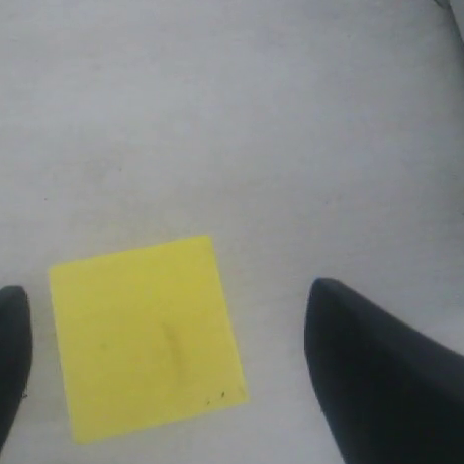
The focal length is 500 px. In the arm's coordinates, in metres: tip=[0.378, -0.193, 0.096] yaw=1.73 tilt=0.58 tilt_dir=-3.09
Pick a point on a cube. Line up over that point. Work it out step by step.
Cube: pixel (147, 337)
Where the gripper would land: (169, 337)
Gap right in the picture: about -0.007 m
Gap up in the picture: about 0.000 m
Picture right, in the arm's axes = (cos(yaw), sin(yaw)) = (cos(1.73), sin(1.73)) = (-0.159, 0.987)
Picture up, in the arm's axes = (-sin(yaw), cos(yaw)) = (-0.987, -0.159)
Move = gap right * picture right + gap up * picture up = -0.007 * (-0.159, 0.987) + 0.000 * (-0.987, -0.159) = (0.001, -0.007) m
Target = tip + move = (0.378, -0.193) + (0.001, -0.007) = (0.379, -0.200) m
Length of the move = sqrt(0.001^2 + (-0.007)^2) = 0.007 m
Lined up before the move (within 0.02 m)? 0.007 < 0.02, so yes
